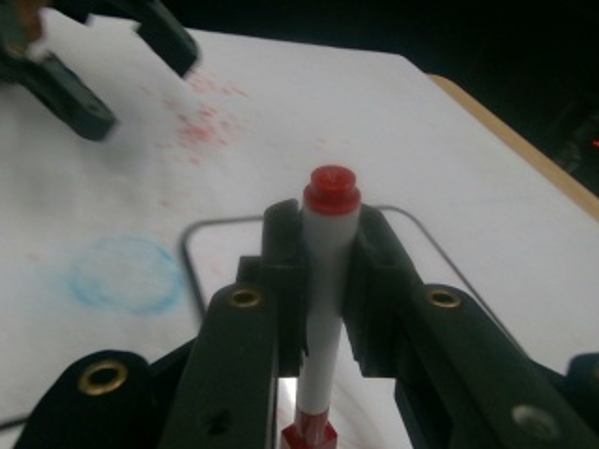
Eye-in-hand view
Any idea how wide the red cap at pixel (332,195) is, in inches? Use a full sentence.
=> Measured across, the red cap at pixel (332,195) comes to 0.4 inches.
